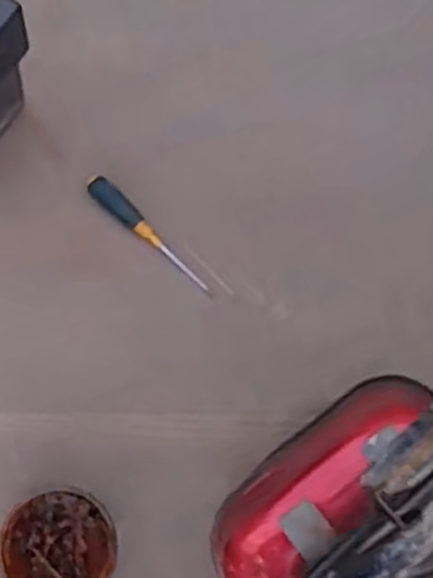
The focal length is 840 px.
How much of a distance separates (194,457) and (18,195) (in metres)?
0.416

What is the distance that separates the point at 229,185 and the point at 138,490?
423 millimetres

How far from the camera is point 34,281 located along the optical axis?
112.3 centimetres

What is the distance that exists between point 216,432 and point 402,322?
288mm

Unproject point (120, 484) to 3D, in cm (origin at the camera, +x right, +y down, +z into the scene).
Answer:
(-12.1, 23.7, 107.0)

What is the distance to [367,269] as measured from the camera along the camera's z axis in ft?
3.877

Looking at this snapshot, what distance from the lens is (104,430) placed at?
3.563ft

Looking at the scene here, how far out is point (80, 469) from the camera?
107.0 cm

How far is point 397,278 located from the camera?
1175 mm

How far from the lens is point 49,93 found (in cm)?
113.3

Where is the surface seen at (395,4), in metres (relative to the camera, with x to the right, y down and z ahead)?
(0.258, -0.411, 1.208)

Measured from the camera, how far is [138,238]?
1.129m

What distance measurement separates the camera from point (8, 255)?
1126 millimetres

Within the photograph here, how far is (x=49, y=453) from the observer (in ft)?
3.514

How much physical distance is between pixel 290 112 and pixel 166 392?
42.4cm

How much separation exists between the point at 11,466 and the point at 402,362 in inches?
20.30

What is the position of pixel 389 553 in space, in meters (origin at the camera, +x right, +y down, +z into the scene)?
(0.104, 0.159, 0.557)

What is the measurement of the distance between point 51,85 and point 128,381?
417 millimetres
